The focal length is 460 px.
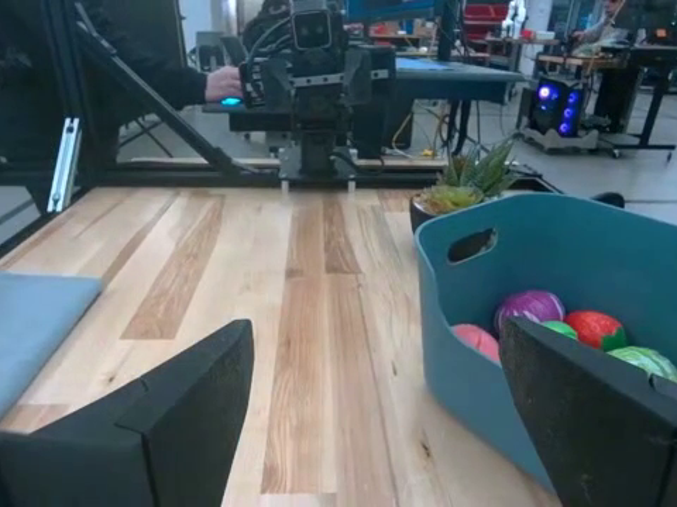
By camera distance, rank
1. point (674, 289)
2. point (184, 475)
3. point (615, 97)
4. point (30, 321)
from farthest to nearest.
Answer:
point (615, 97) > point (30, 321) > point (674, 289) > point (184, 475)

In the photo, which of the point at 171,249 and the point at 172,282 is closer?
the point at 172,282

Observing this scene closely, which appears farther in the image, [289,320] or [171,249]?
[171,249]

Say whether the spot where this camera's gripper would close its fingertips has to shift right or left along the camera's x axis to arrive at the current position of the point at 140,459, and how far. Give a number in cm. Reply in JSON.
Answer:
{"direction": "left", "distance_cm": 3.5}

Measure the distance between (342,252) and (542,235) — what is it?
0.233 meters

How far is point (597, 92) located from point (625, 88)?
0.781 ft

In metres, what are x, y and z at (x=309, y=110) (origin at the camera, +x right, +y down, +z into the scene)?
(-0.044, -0.216, 0.693)

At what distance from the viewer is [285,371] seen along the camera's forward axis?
1.169 feet

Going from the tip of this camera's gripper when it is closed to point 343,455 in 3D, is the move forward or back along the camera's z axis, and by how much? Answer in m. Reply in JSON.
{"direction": "forward", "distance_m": 0.177}

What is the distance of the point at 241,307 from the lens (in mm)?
434

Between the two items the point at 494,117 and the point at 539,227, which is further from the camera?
the point at 494,117

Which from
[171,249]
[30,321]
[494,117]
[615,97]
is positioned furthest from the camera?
[494,117]

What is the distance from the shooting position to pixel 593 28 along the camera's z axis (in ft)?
14.169

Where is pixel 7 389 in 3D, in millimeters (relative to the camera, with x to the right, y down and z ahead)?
(-232, 95, 315)

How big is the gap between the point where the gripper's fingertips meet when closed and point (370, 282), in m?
0.375

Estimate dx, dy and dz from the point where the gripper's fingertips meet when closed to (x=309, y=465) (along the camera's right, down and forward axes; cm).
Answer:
(-2.7, 11.1, 17.0)

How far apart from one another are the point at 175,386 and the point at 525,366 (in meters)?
0.068

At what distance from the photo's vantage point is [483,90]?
1.150 meters

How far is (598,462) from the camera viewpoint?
0.073 meters

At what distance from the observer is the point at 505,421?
26.8cm

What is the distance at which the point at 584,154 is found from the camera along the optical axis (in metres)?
4.431

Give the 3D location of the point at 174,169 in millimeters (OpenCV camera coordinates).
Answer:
(-278, -142, 770)

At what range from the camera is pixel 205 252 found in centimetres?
53.7

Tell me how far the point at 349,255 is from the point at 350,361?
191mm

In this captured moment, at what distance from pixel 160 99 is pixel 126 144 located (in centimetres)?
17.3

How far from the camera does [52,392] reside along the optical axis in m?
0.326

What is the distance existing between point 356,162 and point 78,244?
0.470 m
